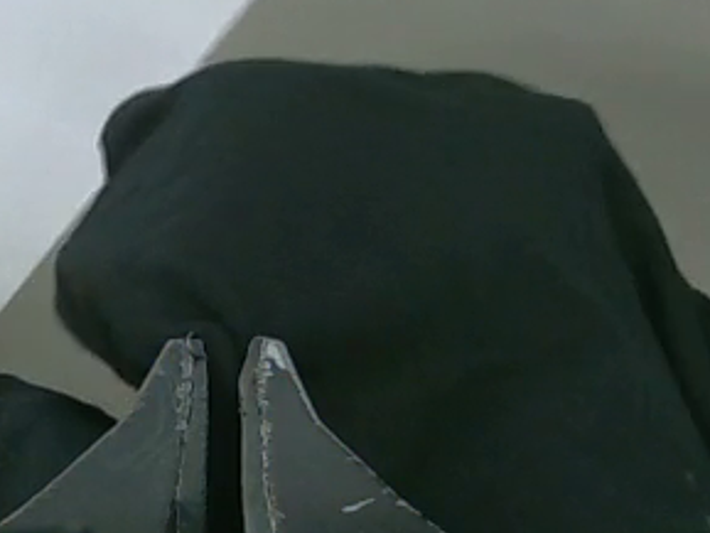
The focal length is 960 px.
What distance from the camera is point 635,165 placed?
1.942 feet

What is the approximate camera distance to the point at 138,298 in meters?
0.17

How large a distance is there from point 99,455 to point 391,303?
9.9 cm

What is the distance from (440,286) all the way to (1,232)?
1.725 ft

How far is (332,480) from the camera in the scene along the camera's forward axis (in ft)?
0.30

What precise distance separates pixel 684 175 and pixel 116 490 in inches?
21.32

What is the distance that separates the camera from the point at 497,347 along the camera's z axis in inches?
7.71

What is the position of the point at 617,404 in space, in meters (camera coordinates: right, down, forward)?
(0.052, 0.027, 0.201)

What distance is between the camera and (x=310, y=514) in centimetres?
8.3

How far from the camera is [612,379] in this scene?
0.20 m

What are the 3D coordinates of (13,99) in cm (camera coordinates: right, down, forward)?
(-22.1, -10.8, 59.5)

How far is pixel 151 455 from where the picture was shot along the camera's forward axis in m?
0.10

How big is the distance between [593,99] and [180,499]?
0.56 metres

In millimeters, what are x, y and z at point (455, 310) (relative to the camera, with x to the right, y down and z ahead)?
(19, 9, 195)

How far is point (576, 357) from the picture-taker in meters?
0.20

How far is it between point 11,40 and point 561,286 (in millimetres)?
467

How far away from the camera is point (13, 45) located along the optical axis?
57.3 cm
